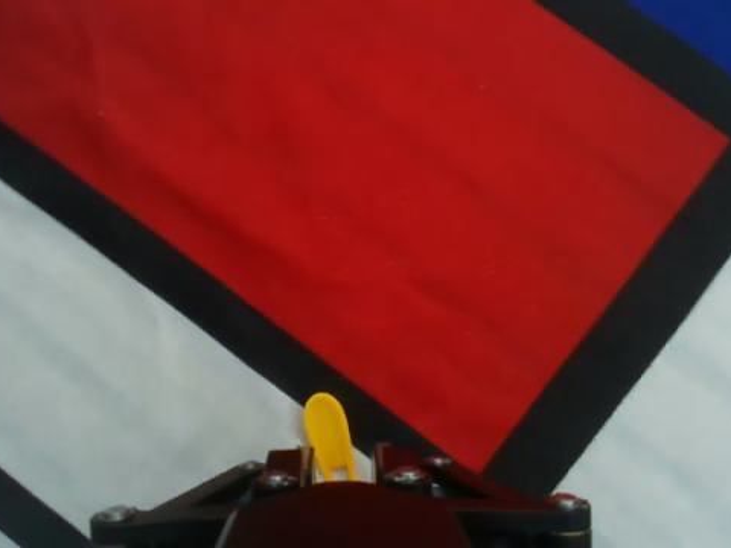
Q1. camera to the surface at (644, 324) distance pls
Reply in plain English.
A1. Estimated at 27.4 cm.

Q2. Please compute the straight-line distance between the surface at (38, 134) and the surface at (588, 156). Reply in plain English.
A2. Best guess: 22.5 cm.

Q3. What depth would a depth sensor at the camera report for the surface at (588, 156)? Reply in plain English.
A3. 27.5 cm.

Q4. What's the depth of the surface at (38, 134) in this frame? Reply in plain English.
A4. I'd estimate 28.4 cm.

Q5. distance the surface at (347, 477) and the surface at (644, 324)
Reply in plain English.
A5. Somewhere around 13.2 cm.

